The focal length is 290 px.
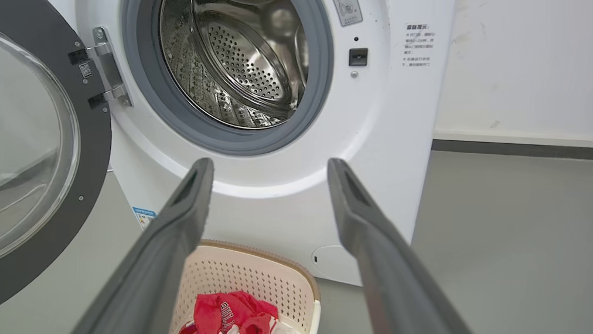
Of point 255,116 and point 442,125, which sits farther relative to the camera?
point 442,125

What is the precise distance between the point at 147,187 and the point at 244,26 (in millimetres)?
473

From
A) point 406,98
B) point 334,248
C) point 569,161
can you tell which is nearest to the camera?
point 406,98

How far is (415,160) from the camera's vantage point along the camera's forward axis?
0.41 meters

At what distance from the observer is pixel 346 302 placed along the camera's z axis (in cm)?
61.6

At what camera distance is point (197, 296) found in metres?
0.56

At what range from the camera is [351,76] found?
15.06 inches

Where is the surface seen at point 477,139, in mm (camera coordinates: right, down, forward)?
(565, -87, 965)

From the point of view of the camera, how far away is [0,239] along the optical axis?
0.37m

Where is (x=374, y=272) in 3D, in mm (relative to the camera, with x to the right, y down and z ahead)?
(19, 26, 77)

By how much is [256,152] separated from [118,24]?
302 millimetres

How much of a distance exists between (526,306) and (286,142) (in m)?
0.56

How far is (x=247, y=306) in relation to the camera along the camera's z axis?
1.867ft

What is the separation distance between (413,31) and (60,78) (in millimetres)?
486

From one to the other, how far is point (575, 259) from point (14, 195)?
1.08 meters

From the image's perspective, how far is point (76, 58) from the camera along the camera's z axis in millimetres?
401

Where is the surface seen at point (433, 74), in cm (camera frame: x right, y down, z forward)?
(15.7, -10.7, 34.5)

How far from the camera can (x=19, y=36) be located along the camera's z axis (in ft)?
1.09

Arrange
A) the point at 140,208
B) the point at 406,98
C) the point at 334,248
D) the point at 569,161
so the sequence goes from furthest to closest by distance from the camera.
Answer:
1. the point at 569,161
2. the point at 140,208
3. the point at 334,248
4. the point at 406,98

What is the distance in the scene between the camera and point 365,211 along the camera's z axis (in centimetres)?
8.9

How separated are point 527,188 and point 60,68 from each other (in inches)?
43.96

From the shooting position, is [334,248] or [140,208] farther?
[140,208]

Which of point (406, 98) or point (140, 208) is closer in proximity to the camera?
point (406, 98)
